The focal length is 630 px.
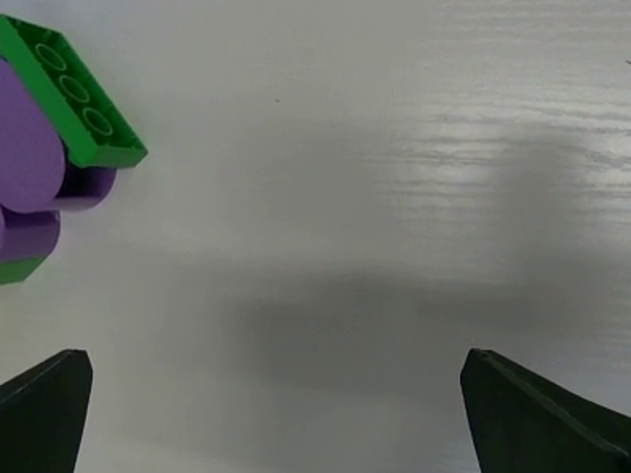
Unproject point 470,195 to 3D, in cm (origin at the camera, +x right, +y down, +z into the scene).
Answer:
(5.0, -1.3, 20.7)

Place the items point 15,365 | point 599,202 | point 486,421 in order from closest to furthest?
point 486,421, point 599,202, point 15,365

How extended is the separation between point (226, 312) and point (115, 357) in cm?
5.6

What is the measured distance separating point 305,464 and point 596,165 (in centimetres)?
14.4

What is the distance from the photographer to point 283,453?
0.771 ft

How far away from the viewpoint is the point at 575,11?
0.194 m

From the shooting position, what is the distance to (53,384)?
0.400 feet

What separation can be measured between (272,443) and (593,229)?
0.136 metres

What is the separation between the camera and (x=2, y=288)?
273 millimetres

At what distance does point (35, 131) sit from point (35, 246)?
51 millimetres

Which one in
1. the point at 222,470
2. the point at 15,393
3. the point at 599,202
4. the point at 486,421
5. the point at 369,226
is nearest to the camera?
the point at 15,393

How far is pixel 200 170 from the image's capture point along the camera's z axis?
237 mm

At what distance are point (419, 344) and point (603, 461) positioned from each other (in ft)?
0.427

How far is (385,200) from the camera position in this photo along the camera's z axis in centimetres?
21.6

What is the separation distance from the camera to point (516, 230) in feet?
0.668

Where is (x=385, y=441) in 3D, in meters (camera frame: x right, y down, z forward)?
(0.025, 0.073, 0.222)

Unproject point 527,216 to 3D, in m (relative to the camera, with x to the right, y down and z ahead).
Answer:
(0.067, -0.006, 0.202)

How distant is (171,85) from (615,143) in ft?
0.504

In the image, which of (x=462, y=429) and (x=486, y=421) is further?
(x=462, y=429)

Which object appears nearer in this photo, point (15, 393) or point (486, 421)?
point (15, 393)

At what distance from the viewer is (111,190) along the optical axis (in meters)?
0.250

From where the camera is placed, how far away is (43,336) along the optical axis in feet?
0.876

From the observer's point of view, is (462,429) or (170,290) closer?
(462,429)
